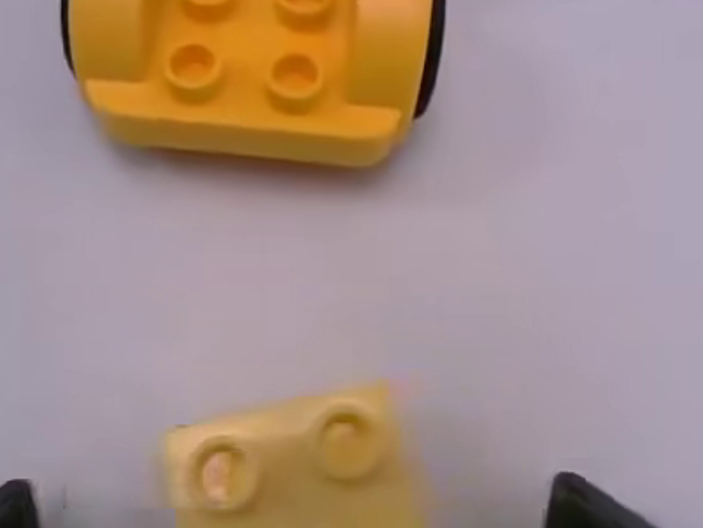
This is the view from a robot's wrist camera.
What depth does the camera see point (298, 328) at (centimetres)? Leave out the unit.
11.8
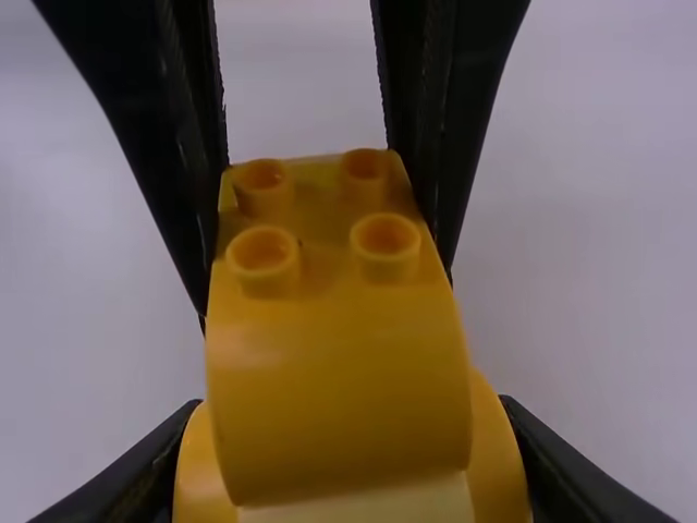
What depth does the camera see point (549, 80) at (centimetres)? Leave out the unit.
21.6
